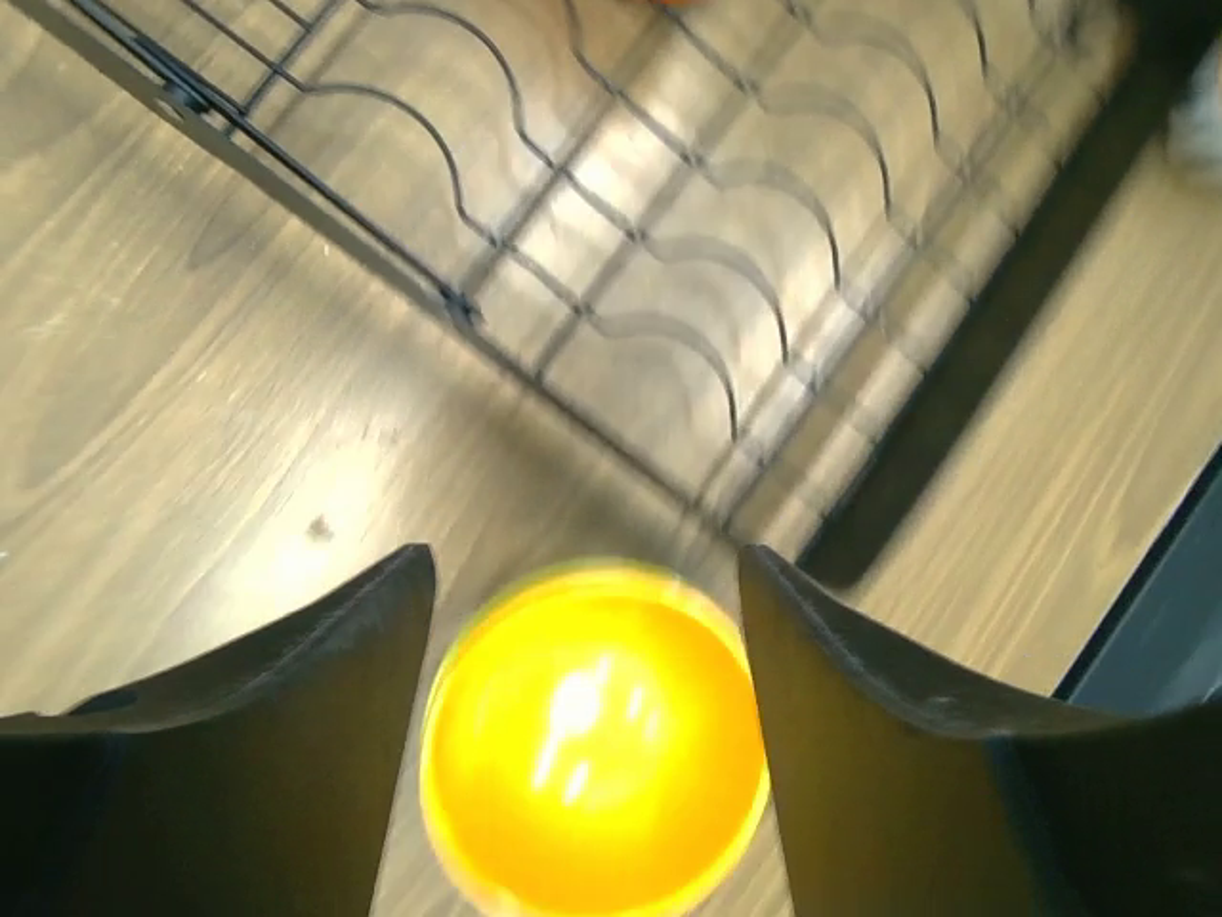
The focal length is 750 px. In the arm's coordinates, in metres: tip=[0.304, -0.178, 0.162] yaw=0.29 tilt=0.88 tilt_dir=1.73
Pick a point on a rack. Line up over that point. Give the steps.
Rack: at (718, 220)
Where the gripper would land: (546, 514)
Gap right in the image ≈ 0.070 m
Gap up in the image ≈ 0.117 m
Image right, in the arm's axes = (cos(yaw), sin(yaw)) = (cos(0.29), sin(0.29)) = (0.958, 0.286)
Image up, in the arm's axes = (-sin(yaw), cos(yaw)) = (-0.286, 0.958)
Move = gap right × image right + gap up × image up = 0.070 × (0.958, 0.286) + 0.117 × (-0.286, 0.958) = (0.034, 0.132) m
Goal = tip + move = (0.304, -0.178) + (0.034, 0.132) = (0.338, -0.046) m
Length of the move = √(0.034² + 0.132²) = 0.136 m
Lined up before the move (within 0.02 m)? 0.136 ≥ 0.02, so no
